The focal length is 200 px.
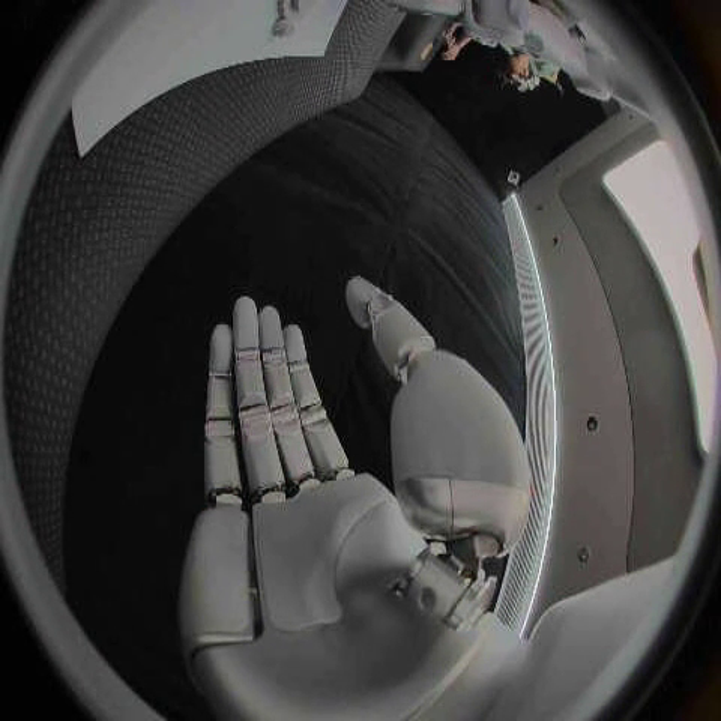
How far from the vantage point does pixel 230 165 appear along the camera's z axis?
22.1 centimetres

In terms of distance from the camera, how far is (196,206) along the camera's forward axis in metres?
0.205

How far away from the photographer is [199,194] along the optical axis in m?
0.196
